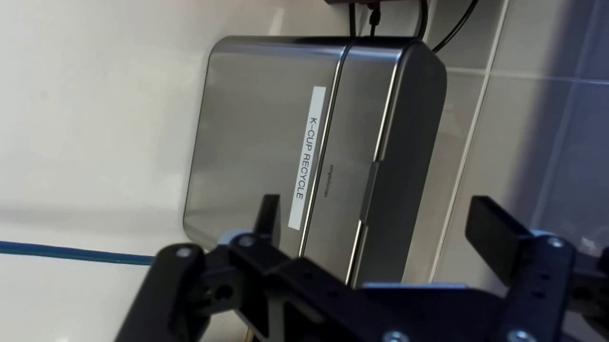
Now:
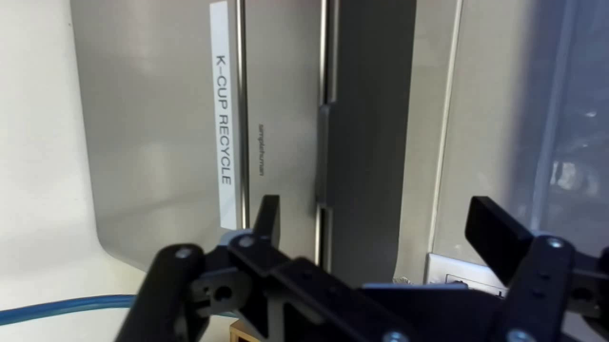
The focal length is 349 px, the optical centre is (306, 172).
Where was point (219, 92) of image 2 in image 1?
[307, 139]
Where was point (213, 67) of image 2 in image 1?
[307, 124]
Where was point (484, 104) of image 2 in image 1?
[491, 174]
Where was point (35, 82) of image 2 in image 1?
[175, 106]
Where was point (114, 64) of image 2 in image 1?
[232, 105]
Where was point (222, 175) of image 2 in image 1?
[297, 192]
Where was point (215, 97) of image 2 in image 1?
[304, 142]
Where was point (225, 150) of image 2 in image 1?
[303, 176]
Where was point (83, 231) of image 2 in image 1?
[175, 214]
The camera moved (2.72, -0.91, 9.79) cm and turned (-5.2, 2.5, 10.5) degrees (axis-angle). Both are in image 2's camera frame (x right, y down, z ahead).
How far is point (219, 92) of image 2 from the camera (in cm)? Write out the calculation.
Match in image 1: (307, 139)
Lens distortion: small
Without the rotation = (307, 139) rotated by (5.2, -2.5, -10.5) degrees = (283, 109)
Disparity in x = 283 - 219 = 64 px
Pixels from centre = 283 - 306 = -23 px
Depth = (focal length * move right - pixels from centre * move ahead) / disparity = (349 * 2.72 - (-23) * 9.79) / 64 = (949.28 - (-225.17)) / 64 = 1174.45 / 64 = 18.4 cm
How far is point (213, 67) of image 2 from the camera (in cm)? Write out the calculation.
Match in image 1: (307, 124)
Lens distortion: small
Without the rotation = (307, 124) rotated by (5.2, -2.5, -10.5) degrees = (280, 93)
Disparity in x = 280 - 213 = 67 px
Pixels from centre = 280 - 306 = -26 px
Depth = (focal length * move right - pixels from centre * move ahead) / disparity = (349 * 2.72 - (-26) * 9.79) / 67 = (949.28 - (-254.54)) / 67 = 1203.82 / 67 = 18.0 cm
